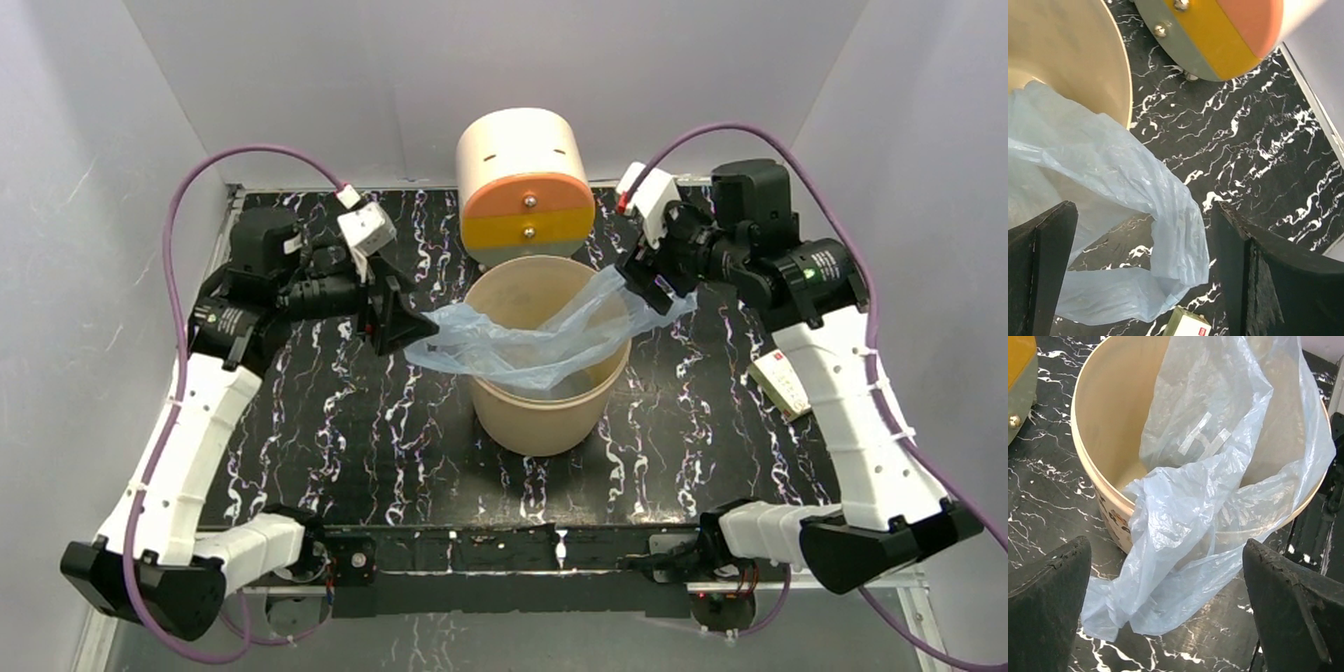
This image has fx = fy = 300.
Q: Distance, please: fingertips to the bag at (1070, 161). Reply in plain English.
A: 5.0 centimeters away.
